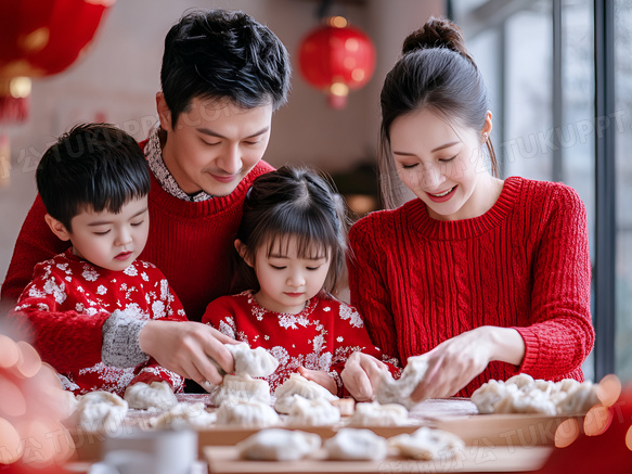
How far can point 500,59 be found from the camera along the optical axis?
3.73 m

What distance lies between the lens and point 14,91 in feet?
5.76

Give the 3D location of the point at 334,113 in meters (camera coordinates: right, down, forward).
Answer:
(0.12, -0.80, 4.96)

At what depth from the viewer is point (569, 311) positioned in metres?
1.33

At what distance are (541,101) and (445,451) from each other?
2.73 m

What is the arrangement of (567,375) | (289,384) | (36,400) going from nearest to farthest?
(36,400), (289,384), (567,375)

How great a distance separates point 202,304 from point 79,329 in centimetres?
43

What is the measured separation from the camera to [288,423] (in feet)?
3.07

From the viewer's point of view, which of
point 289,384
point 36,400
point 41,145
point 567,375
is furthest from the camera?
point 41,145

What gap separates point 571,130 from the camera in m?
2.88

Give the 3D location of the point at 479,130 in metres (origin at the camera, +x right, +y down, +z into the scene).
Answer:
(0.31, -0.20, 1.46)

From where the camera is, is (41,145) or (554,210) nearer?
(554,210)

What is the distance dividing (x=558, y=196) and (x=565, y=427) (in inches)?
24.1

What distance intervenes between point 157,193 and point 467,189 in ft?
1.97

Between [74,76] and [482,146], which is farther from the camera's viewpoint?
[74,76]

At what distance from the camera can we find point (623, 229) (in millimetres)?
2669

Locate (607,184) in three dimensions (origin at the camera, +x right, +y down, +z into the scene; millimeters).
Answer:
(993, -177, 2632)

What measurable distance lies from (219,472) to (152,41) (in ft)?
14.1

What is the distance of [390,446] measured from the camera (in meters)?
0.81

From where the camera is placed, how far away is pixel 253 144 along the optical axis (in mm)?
1397

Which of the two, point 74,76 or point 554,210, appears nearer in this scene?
point 554,210

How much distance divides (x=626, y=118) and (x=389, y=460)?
6.94 feet

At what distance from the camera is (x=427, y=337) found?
146 centimetres
